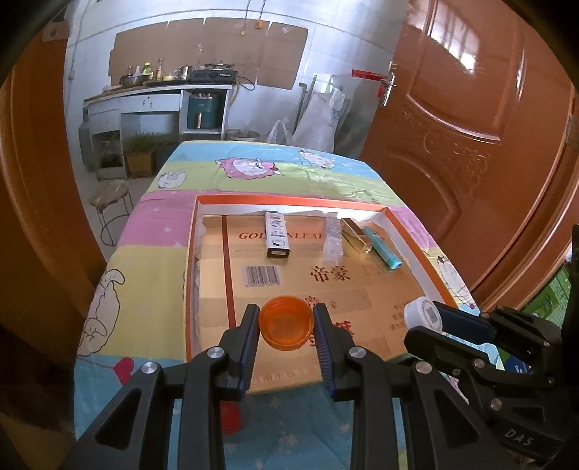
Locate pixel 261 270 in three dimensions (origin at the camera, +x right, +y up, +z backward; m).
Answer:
(-0.027, -0.018, -0.227)

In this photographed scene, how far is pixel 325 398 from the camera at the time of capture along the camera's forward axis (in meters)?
0.154

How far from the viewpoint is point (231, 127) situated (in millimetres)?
1694

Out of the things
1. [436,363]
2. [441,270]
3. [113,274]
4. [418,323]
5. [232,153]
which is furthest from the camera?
[232,153]

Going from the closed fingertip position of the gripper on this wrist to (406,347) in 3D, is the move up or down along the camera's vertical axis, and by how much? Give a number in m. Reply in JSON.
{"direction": "down", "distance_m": 0.022}

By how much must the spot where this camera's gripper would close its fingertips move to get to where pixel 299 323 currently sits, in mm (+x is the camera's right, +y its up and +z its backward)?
(7, -2, 18)

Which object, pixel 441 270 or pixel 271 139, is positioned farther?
pixel 271 139

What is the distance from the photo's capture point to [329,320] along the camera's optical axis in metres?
0.101

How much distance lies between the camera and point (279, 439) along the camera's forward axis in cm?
12.4

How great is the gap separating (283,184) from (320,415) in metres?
0.354

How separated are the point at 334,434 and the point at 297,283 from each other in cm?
15.1

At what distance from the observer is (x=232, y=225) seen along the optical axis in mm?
276

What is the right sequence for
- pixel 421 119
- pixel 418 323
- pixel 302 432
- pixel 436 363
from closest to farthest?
pixel 436 363, pixel 418 323, pixel 302 432, pixel 421 119

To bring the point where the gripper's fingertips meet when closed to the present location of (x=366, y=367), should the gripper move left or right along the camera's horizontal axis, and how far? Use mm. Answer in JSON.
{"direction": "right", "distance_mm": 29}

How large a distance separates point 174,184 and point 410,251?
1.271ft

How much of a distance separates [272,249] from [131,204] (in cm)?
140.0

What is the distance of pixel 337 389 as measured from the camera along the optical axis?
6.5cm

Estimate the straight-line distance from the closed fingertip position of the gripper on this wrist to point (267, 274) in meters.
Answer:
0.097

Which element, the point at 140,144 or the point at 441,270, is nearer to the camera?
the point at 441,270

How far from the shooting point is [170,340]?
16.0 cm

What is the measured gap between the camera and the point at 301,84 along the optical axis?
154.5cm

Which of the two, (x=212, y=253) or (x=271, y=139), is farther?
(x=271, y=139)

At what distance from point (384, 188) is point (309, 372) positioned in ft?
1.579

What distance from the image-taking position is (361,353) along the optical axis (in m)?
0.076

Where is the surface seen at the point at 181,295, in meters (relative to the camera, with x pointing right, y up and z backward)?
(-0.101, -0.041, -0.193)

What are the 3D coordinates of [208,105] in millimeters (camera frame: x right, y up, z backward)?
(-566, 1061, -1269)

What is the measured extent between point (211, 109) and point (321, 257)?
5.201 ft
